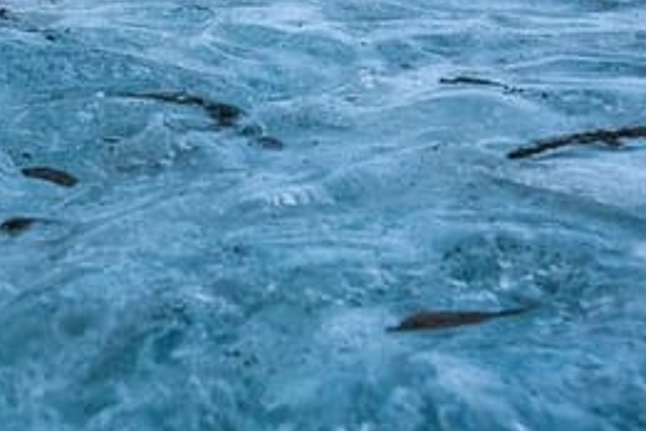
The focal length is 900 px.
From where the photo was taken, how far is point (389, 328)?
5.92ft

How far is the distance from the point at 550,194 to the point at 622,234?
0.25 m

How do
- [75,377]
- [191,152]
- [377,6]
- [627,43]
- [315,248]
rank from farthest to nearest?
[377,6] > [627,43] > [191,152] > [315,248] > [75,377]

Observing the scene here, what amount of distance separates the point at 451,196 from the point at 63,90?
1.52 m

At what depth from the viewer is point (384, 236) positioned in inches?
85.4

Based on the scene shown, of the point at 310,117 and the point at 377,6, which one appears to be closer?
the point at 310,117

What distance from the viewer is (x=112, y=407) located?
1.51 m

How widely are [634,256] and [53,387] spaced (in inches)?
51.1

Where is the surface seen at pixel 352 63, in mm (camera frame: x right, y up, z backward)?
(120, 636, -3728)

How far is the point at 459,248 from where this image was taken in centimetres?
213

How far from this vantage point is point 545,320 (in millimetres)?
1866

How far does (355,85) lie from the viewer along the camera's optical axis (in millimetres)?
3410

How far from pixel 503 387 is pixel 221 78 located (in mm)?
2061

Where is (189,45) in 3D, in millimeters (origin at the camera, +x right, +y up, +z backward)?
(-583, 739, -3821)

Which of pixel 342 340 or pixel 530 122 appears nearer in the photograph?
pixel 342 340

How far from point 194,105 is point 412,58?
115 centimetres

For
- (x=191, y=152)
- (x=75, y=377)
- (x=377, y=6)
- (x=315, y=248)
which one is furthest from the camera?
(x=377, y=6)

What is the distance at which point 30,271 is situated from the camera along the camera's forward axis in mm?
1924

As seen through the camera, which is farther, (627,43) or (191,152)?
(627,43)

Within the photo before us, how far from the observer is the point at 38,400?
1520 mm

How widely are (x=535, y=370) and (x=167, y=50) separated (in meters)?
2.48

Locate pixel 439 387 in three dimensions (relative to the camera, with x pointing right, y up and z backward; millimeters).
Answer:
(191, -287, -1619)

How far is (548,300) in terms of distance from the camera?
194 cm
